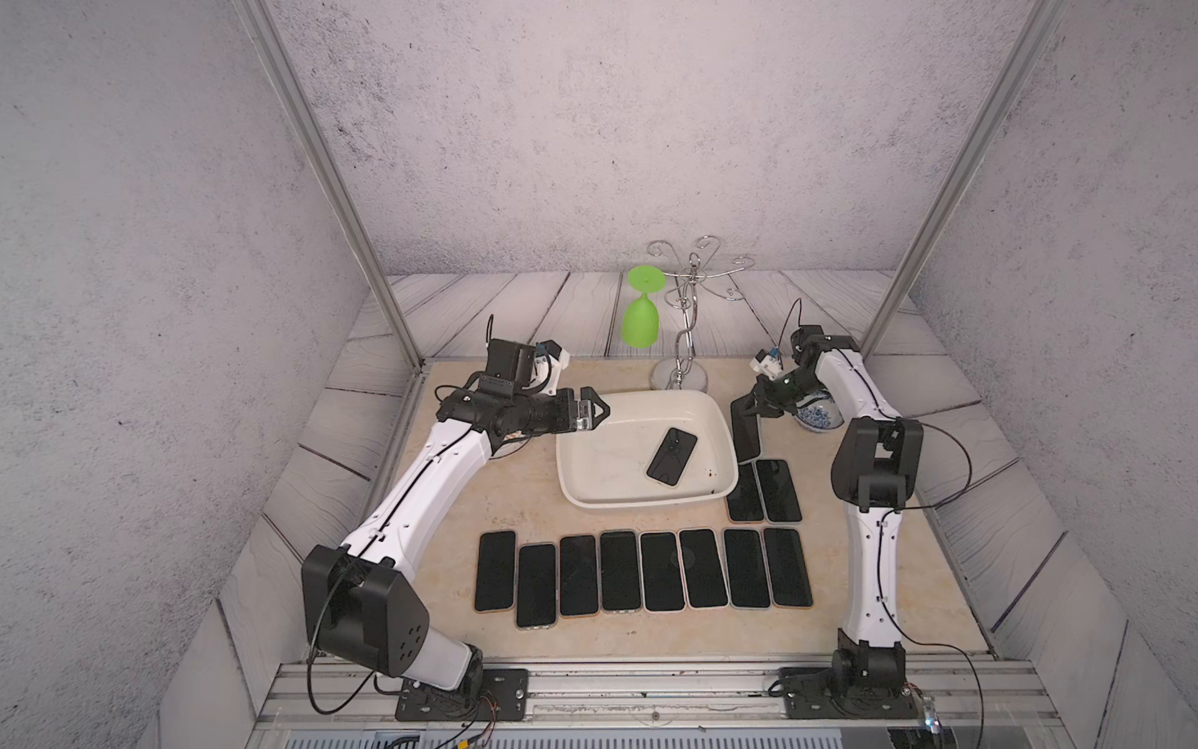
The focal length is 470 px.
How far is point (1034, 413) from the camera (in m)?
0.766
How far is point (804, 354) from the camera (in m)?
0.829
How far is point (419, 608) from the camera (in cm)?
45.9
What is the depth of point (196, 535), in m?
0.616
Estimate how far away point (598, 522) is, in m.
0.948
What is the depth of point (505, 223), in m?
0.991
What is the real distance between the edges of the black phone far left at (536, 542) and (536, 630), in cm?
15.2
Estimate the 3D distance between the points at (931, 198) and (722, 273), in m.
0.447
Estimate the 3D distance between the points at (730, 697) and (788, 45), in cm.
105.2
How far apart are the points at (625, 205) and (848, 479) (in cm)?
66.3
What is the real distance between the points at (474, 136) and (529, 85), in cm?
13.8
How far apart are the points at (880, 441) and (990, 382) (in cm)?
35.5
